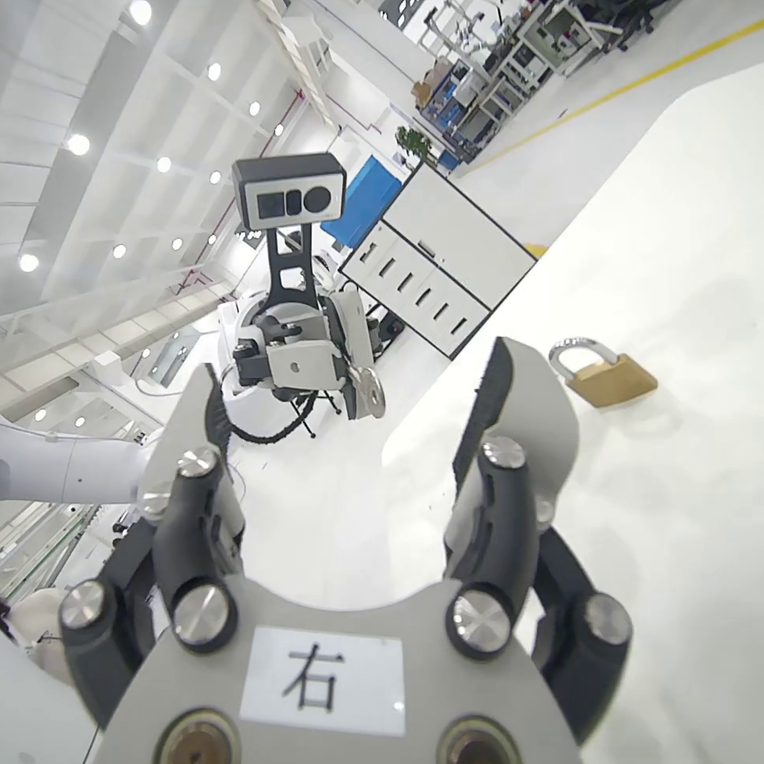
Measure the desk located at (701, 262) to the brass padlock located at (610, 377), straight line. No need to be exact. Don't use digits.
Five inches
